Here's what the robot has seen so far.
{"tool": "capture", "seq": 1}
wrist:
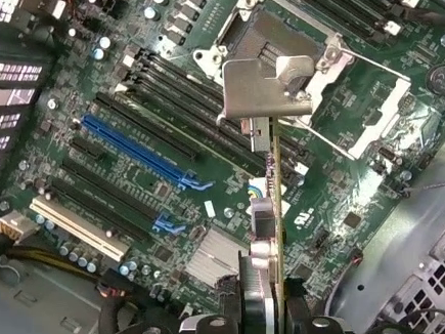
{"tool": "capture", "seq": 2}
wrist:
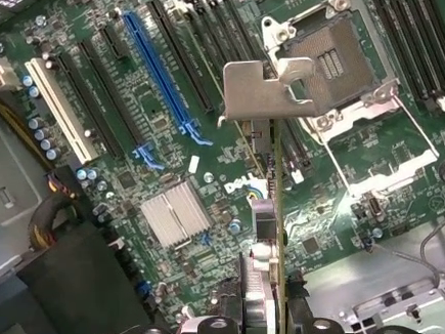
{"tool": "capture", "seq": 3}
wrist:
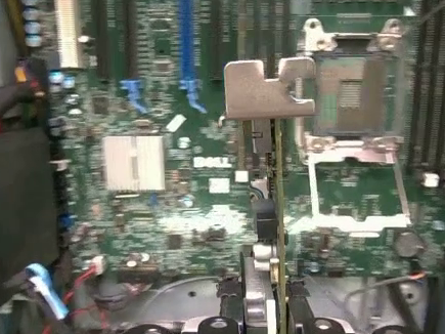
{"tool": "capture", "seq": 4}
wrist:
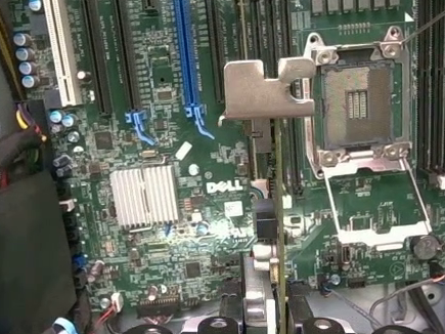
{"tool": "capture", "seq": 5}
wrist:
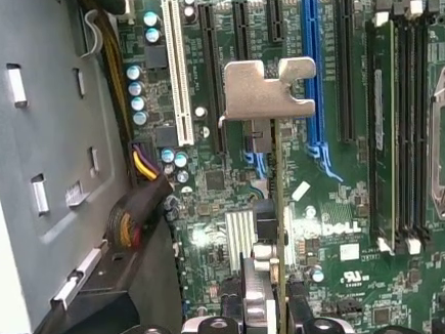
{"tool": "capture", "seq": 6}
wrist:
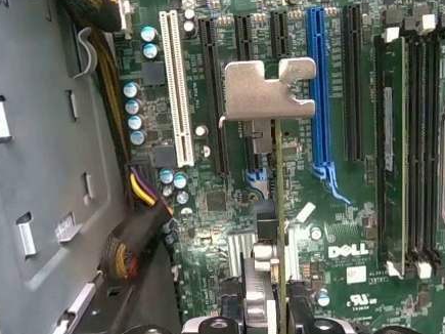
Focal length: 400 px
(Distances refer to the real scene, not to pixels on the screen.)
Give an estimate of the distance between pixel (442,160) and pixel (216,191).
That's roughly 143 mm.
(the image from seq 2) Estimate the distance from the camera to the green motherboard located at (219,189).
The camera is 323 mm from the green motherboard located at (219,189).
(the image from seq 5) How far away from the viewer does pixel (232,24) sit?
It's roughly 245 mm from the lens.
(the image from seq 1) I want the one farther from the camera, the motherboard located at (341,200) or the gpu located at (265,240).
That's the motherboard.
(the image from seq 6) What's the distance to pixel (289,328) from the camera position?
Approximately 124 mm.
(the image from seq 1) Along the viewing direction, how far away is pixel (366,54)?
I'd say 291 mm.
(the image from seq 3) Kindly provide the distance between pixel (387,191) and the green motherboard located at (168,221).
Around 170 mm, point to point.
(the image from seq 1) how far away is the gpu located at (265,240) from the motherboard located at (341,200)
About 185 mm.
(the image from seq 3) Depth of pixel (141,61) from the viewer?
Roughly 293 mm.
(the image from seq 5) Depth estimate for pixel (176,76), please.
239 mm from the camera.
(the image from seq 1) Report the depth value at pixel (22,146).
The depth is 337 mm.
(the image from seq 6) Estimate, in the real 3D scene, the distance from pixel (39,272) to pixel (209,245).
Somewhere around 134 mm.
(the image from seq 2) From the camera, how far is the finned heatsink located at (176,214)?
Around 322 mm.
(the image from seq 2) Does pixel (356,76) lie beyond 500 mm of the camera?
no
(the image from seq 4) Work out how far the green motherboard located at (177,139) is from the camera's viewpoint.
I'd estimate 292 mm.
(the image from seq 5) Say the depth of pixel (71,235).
Estimated at 168 mm.
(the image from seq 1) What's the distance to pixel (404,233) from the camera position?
Somewhere near 328 mm.
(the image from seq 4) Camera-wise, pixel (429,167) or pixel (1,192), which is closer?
Looks like pixel (1,192).
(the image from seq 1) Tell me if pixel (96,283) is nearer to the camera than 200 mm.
no
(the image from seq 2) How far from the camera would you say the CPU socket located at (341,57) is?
Estimated at 290 mm.
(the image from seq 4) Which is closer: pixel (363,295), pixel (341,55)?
Pixel (341,55) is closest.
